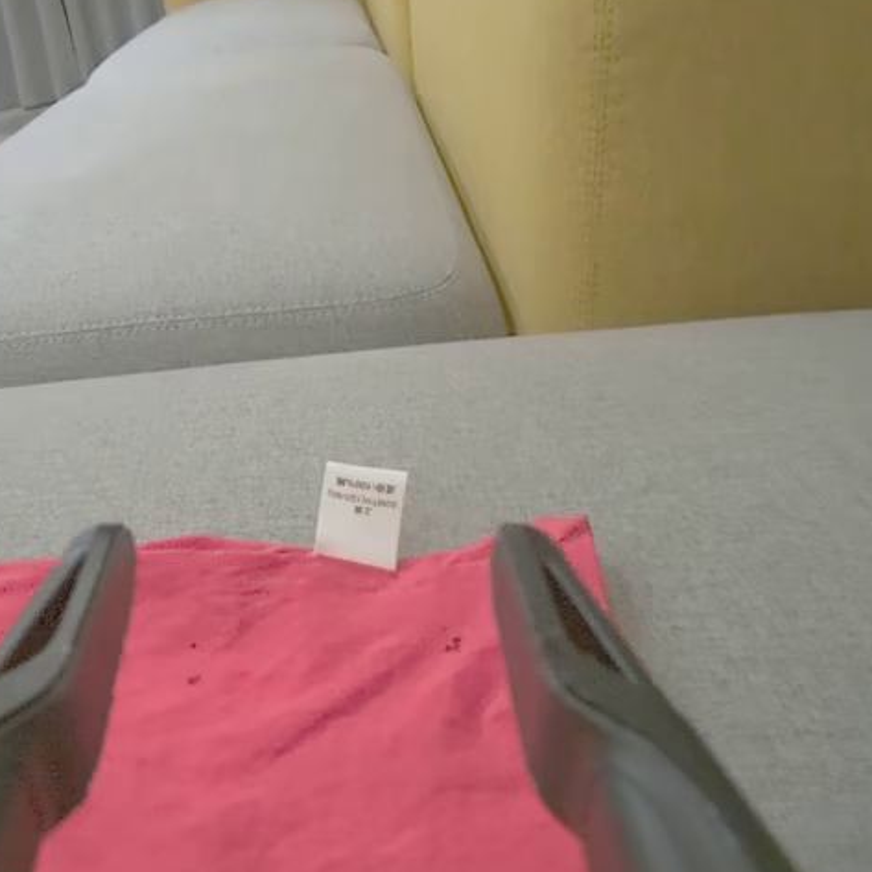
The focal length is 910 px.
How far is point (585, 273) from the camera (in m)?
0.559
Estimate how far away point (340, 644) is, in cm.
24.8
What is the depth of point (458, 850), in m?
0.198
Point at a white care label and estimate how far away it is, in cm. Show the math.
Location: (360, 511)
Edges: (354, 561), (367, 468)
Size in pixels = √((367 - 354)² + (561 - 468)²) = 94 px
Actual size ≈ 2.9 cm
Distance from the camera = focal length × actual size / size in pixels = 910 × 2.9 / 94 = 28.1 cm
